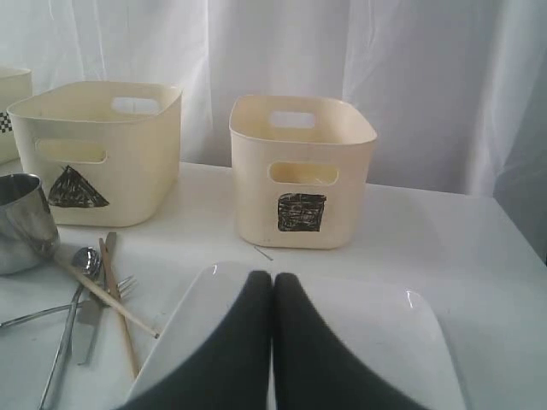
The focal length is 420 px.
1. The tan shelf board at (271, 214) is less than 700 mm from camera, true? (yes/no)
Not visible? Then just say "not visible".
not visible
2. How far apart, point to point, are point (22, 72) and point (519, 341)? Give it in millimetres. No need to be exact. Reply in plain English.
Approximately 807 mm.
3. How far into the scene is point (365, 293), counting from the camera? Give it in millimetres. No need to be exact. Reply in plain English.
Close to 460 mm.
